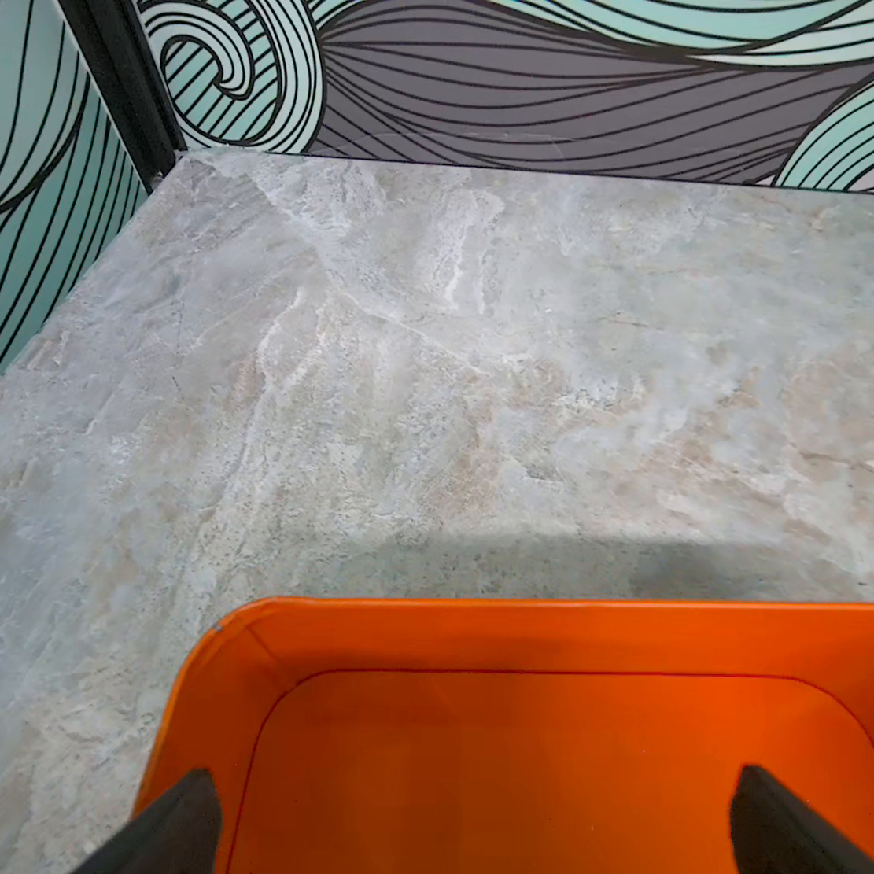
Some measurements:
### In a straight line, how far is the orange tray seen at (x=477, y=765) from the fingertips? Give it in millimetres.
about 66 mm

